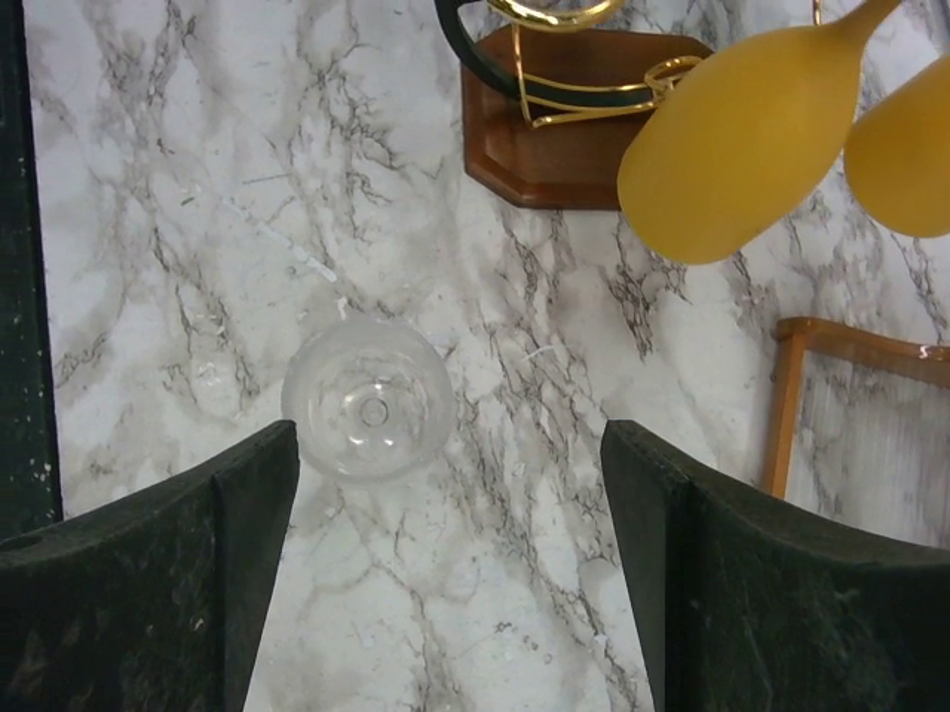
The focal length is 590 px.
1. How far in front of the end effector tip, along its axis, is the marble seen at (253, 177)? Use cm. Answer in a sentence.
The forward distance from the fingertips along the approach axis to the marble seen at (253, 177) is 25.9 centimetres.
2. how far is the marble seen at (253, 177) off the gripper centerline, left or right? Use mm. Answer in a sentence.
Laterally, the marble seen at (253, 177) lies away from the gripper tips by 138 millimetres to the left.
